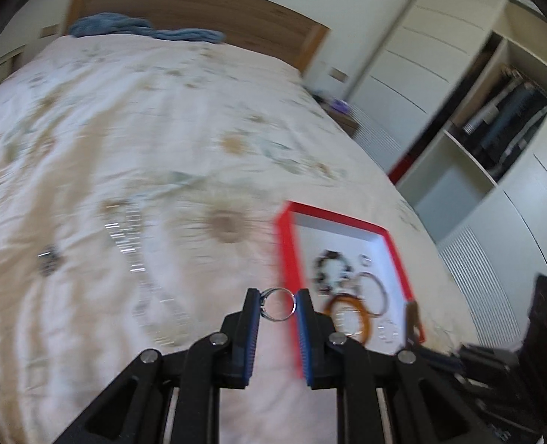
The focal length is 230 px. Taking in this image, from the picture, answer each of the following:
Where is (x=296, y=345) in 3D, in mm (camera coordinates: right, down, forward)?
(24, 129, 215)

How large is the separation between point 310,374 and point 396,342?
0.970ft

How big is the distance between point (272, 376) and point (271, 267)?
0.406 ft

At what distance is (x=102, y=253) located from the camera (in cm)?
19.0

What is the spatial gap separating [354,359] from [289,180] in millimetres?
361

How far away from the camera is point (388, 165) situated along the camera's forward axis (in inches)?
56.28

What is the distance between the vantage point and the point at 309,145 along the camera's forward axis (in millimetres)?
562

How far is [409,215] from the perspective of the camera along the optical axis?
53.0cm

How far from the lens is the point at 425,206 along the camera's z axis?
1.625 meters

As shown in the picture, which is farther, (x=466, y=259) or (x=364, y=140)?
(x=364, y=140)

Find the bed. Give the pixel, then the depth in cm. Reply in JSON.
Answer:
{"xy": [132, 151], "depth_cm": 29.5}

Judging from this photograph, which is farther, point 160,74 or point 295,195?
point 160,74

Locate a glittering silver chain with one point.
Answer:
(139, 267)

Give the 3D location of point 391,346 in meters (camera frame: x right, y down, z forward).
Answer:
(0.169, 0.177, 0.262)

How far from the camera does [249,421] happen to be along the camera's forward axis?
14.7cm

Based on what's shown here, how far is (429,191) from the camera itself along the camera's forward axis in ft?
5.206

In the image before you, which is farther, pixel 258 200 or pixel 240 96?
pixel 240 96

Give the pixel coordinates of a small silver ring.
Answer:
(279, 304)

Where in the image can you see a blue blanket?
(144,30)

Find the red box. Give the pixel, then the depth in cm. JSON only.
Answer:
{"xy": [287, 267], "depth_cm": 24.9}

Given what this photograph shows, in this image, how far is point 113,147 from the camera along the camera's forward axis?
0.927ft

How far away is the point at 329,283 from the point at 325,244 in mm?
66

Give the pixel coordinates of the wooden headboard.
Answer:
(206, 6)
